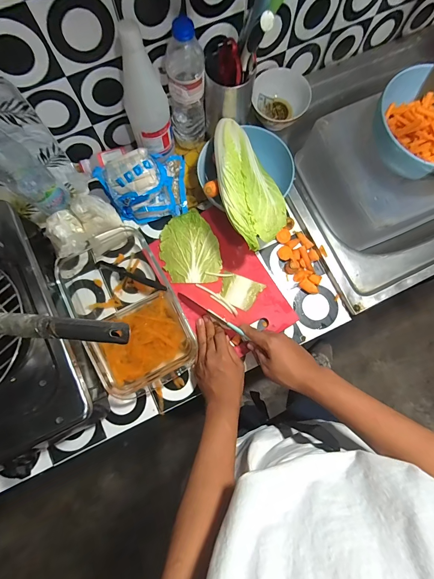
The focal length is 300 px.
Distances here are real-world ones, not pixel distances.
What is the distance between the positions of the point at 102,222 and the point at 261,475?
464mm

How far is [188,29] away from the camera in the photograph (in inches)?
16.54

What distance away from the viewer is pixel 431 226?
72.7 centimetres

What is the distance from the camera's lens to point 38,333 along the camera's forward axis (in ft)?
1.006

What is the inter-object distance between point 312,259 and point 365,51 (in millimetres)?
505

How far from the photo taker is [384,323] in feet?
4.620

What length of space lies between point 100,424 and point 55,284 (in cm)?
26.1

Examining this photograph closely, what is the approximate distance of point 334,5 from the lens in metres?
0.533

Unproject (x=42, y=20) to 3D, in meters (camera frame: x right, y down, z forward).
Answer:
(-0.221, -0.341, 0.380)

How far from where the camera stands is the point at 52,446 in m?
0.531

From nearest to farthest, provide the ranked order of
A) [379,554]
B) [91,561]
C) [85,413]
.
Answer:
[379,554] → [85,413] → [91,561]

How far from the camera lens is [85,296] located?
0.576 metres

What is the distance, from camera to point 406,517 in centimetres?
24.7

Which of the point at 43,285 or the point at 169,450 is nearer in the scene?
the point at 43,285

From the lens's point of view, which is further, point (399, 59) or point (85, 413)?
point (399, 59)

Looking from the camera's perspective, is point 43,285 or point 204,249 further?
point 204,249

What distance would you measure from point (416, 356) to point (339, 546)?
1.420m

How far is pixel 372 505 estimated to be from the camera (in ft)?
0.902

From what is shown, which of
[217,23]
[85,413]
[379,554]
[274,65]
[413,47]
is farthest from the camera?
[413,47]

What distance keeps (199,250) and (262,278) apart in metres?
0.137

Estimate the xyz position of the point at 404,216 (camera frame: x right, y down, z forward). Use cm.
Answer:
(37.1, -14.4, 59.3)

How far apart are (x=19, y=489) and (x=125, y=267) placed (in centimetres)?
123.3

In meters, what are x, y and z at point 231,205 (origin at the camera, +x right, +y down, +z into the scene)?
(0.024, -0.136, 0.488)
